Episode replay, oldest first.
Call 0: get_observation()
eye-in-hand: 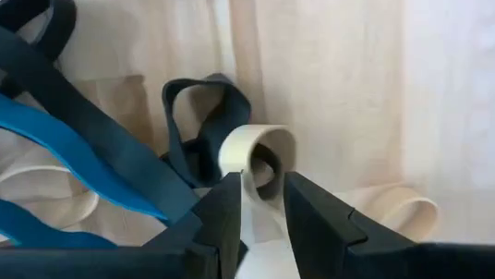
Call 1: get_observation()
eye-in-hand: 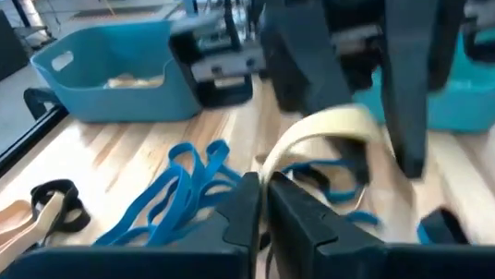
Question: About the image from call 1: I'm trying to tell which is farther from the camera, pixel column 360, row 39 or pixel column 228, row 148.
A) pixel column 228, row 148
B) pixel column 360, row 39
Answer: A

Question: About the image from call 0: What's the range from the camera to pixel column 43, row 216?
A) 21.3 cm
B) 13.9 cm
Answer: B

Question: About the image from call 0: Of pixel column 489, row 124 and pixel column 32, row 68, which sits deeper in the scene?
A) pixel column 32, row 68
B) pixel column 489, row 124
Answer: B

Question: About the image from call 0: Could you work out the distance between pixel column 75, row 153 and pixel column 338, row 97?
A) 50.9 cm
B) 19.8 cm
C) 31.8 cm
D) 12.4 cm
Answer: D

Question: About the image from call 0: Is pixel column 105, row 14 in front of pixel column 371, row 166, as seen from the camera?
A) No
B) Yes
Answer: B

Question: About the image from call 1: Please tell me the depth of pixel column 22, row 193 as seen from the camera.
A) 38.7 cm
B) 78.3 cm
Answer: A

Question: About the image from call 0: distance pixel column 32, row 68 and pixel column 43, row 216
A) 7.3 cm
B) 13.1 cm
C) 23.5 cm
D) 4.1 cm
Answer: A

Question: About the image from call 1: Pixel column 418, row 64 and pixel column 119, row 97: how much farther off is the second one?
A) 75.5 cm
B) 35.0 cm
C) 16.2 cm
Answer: B

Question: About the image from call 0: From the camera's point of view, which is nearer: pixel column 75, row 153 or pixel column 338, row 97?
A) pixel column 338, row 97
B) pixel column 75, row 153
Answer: B

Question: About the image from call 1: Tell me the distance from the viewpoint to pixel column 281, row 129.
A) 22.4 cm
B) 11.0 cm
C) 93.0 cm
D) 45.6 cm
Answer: D

